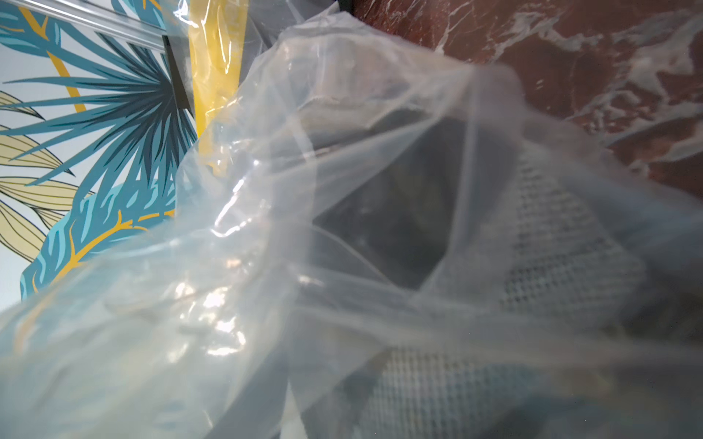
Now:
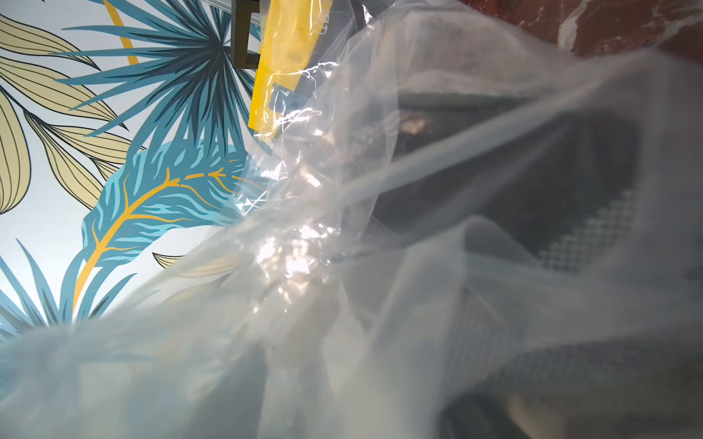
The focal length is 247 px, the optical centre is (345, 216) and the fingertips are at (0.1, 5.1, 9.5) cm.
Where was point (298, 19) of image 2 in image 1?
[212, 56]
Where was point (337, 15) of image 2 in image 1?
[249, 45]
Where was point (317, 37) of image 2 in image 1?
[238, 70]
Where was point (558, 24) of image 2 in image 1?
[433, 49]
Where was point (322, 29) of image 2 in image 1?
[240, 62]
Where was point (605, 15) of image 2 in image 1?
[459, 42]
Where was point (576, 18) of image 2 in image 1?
[442, 46]
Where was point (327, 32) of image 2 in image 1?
[244, 64]
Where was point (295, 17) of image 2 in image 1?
[208, 55]
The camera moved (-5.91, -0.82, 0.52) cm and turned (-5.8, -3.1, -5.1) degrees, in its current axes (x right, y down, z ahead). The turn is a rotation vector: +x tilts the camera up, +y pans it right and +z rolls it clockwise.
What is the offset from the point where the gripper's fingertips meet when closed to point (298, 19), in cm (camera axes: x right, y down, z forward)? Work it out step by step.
In image 1: (212, 56)
Lens distortion: small
Corrected for the turn = (212, 56) rotated by (5.8, 3.1, 5.1) degrees = (236, 11)
Disparity in x = 236 - 298 = -62 px
Pixels from centre = 236 - 345 = -109 px
Depth = (focal length * move right - pixels from centre * move ahead) / disparity = (247 * (-5.91) - (-109) * 0.52) / (-62) = (-1459.77 - (-56.68)) / (-62) = -1403.09 / (-62) = 22.6 cm
Right of the camera ~ -4.3 cm
Down from the camera ~ -16.8 cm
From the fingertips = (right, down, depth) - fingertips = (-4.3, -16.8, 22.6) - (0.1, 5.1, 9.5) = (-4.4, -21.9, 13.1) cm
Is that point where the fingertips would close? no
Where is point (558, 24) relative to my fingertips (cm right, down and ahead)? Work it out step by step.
In image 1: (433, 49)
Lens distortion: small
Corrected for the turn = (433, 49) rotated by (5.8, 3.1, 5.1) degrees = (473, 15)
Disparity in x = 473 - 558 = -85 px
Pixels from centre = 473 - 345 = 128 px
Depth = (focal length * move right - pixels from centre * move ahead) / disparity = (247 * (-5.91) - 128 * 0.52) / (-85) = (-1459.77 - 66.56) / (-85) = -1526.33 / (-85) = 18.0 cm
Right of the camera ~ 15.6 cm
Down from the camera ~ -13.1 cm
From the fingertips = (right, down, depth) - fingertips = (15.6, -13.1, 18.0) - (0.1, 5.1, 9.5) = (15.5, -18.2, 8.5) cm
Is that point where the fingertips would close? no
